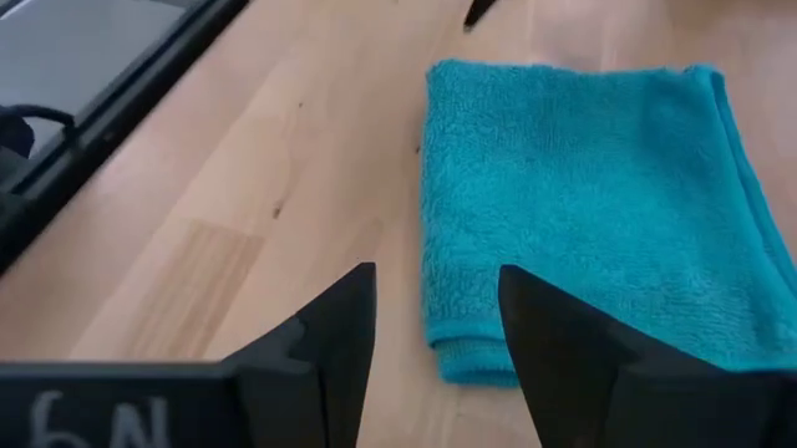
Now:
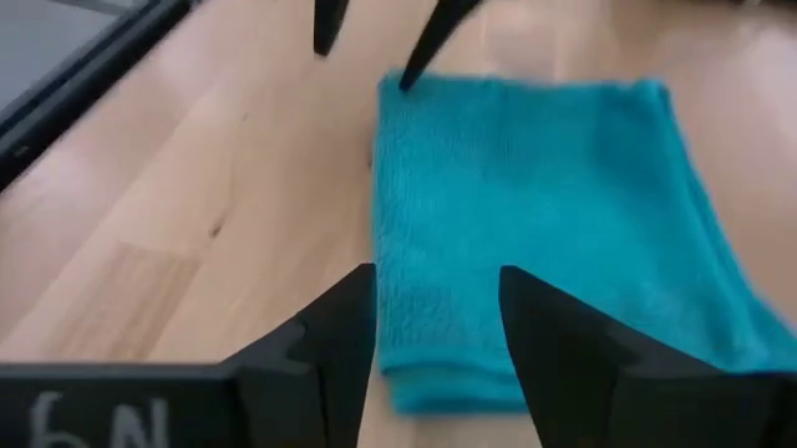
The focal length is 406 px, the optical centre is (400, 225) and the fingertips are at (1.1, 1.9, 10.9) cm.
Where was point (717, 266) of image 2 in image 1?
[764, 254]
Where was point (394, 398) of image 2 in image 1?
[441, 368]
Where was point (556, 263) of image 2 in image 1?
[598, 250]
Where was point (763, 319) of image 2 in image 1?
out of view
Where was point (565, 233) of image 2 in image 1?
[609, 221]
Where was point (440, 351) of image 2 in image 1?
[483, 327]
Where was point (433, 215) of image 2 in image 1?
[481, 200]
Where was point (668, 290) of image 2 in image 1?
[710, 276]
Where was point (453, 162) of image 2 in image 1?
[500, 149]
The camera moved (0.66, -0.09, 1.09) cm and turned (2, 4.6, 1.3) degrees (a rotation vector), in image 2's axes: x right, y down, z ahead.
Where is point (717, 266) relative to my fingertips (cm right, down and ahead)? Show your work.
Same point in image 1: (764, 254)
Lens distortion: small
Without the rotation = (764, 254) rotated by (-2, -4.6, -1.3) degrees = (711, 259)
Parallax in y = 259 - 266 = -7 px, too small to triangulate
Depth by eye ~ 16.1 cm
Right of the camera ~ 12.8 cm
Down from the camera ~ 1.7 cm
From the fingertips = (right, down, depth) - fingertips = (12.8, 1.7, 16.1) - (1.1, 1.9, 10.9) = (11.7, -0.2, 5.2) cm
Between the fingers? no
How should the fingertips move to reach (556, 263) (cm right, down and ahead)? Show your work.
Same point in image 1: (598, 250)
Lens distortion: small
Without the rotation = (598, 250) rotated by (-2, -4.6, -1.3) degrees = (560, 259)
Parallax in x = 560 - 556 = 4 px, too small to triangulate
Depth by eye ~ 16.4 cm
Right of the camera = (x - centre x) * depth / focal length = (556 - 400) * 16.4 / 406 = 6.3 cm
Down from the camera = (y - centre y) * depth / focal length = (263 - 225) * 16.4 / 406 = 1.5 cm
From the fingertips = (right, down, depth) - fingertips = (6.3, 1.5, 16.4) - (1.1, 1.9, 10.9) = (5.2, -0.4, 5.5) cm
Between the fingers? no
